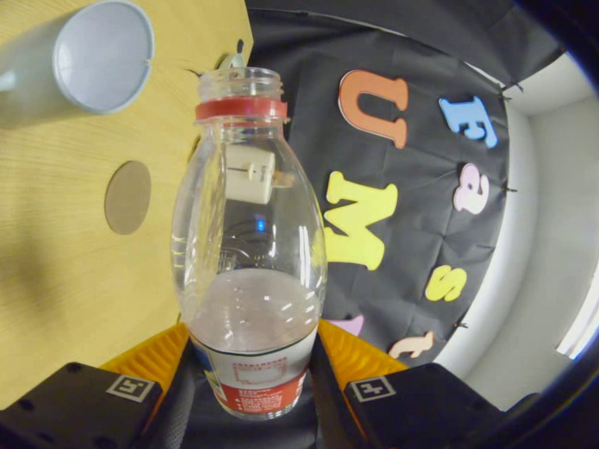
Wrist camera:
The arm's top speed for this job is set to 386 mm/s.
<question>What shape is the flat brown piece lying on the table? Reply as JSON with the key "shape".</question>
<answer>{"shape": "round"}</answer>
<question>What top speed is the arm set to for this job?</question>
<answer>386 mm/s</answer>
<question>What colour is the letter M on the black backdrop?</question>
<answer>Yellow</answer>
<question>Estimate the camera's range to the round brown coaster at column 127, row 196.</question>
<answer>around 29.0 centimeters</answer>
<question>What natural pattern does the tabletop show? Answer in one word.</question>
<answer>Woodgrain</answer>
<question>Given 50 centimeters, is the black booth wall at column 411, row 190 nearer the camera than that?</question>
<answer>nope</answer>
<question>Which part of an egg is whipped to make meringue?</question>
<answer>The egg white</answer>
